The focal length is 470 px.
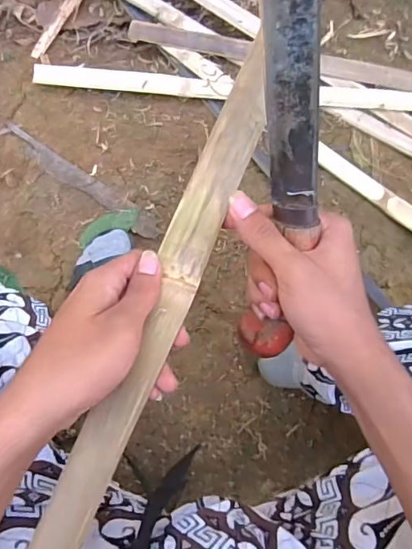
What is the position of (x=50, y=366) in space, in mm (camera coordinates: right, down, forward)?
(-88, 51, 266)

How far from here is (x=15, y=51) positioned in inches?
32.41

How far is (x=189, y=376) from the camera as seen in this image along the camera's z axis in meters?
0.760

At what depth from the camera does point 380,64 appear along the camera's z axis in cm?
79.7

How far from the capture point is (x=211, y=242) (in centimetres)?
33.4

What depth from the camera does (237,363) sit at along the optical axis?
2.509ft

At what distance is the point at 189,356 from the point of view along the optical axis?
762 mm

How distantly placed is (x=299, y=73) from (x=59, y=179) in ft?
1.951

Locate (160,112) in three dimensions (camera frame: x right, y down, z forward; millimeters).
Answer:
(-78, -281, 794)

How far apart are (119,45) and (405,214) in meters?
0.599

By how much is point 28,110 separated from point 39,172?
0.113 m

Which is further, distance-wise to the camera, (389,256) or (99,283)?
(389,256)

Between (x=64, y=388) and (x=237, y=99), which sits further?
(x=237, y=99)

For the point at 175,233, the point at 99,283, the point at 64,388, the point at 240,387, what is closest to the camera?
the point at 64,388

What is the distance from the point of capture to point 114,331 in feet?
0.903

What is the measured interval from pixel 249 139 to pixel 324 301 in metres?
0.134

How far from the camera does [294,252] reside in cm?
29.5

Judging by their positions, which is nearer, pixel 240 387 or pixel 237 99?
pixel 237 99

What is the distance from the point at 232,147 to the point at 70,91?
579 millimetres

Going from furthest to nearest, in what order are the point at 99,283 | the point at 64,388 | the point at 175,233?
the point at 175,233 → the point at 99,283 → the point at 64,388

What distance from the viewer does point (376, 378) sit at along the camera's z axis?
29.7 centimetres

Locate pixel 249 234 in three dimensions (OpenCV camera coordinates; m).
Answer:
(0.027, -0.027, 0.300)

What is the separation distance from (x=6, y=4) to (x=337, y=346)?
930mm
